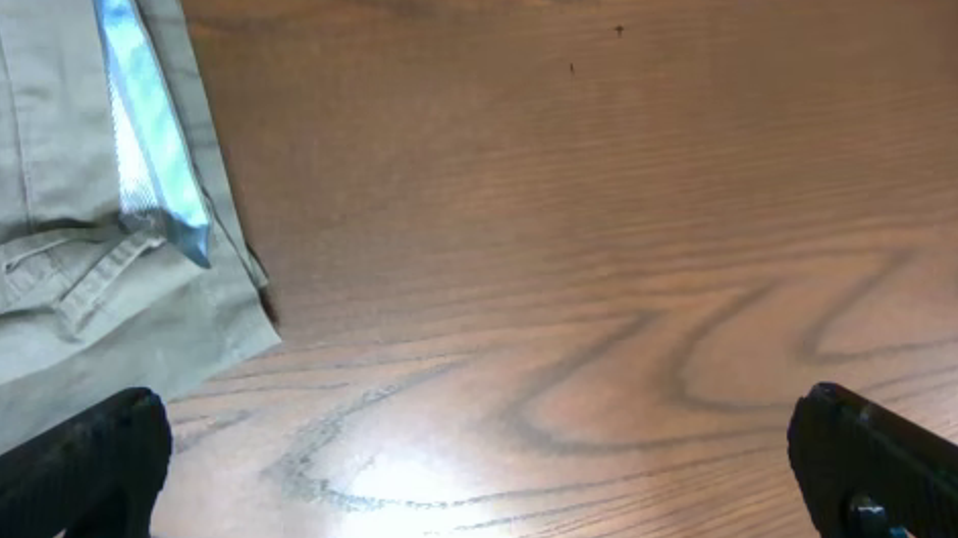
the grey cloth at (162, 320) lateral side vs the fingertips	left
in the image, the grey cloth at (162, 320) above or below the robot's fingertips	above
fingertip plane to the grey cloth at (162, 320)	0.155 meters
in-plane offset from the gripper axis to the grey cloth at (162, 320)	0.135 meters left, 0.103 meters down
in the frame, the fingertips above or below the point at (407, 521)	above
